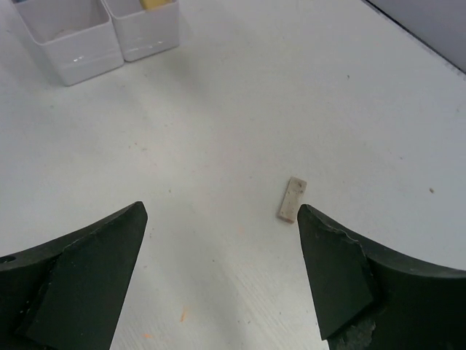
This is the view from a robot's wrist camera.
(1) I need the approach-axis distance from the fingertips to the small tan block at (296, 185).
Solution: 13.1 centimeters along the approach axis.
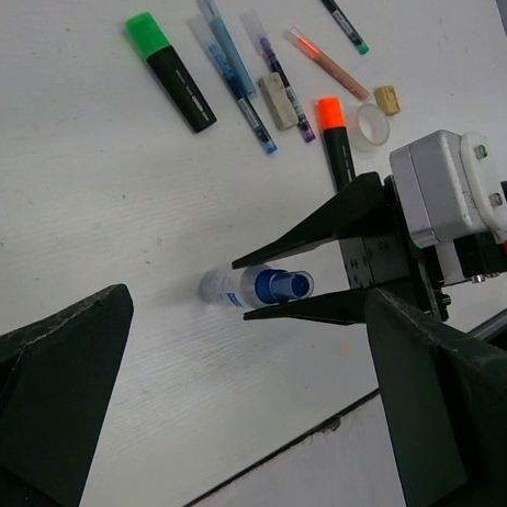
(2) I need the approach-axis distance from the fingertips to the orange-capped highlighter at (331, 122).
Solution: 30.2 centimeters along the approach axis.
